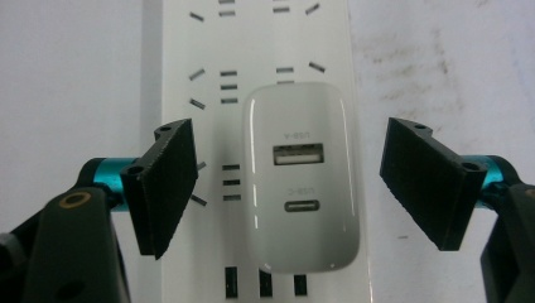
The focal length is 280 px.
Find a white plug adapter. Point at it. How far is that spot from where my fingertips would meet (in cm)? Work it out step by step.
Where the fingertips would meet: pixel (288, 167), depth: about 11.2 cm
White plug adapter: pixel (302, 220), depth: about 10.7 cm
Forward = object depth - fingertip depth = 10.7 - 11.2 = -0.5 cm
Right of the fingertips: about 0.5 cm
Down from the fingertips: about 2.0 cm
Straight-line distance = sqrt(forward^2 + right^2 + down^2) = sqrt((-0.5)^2 + 0.5^2 + 2.0^2) = 2.1 cm
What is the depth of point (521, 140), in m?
0.143
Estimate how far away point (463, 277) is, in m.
0.135
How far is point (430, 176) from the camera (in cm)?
7.8
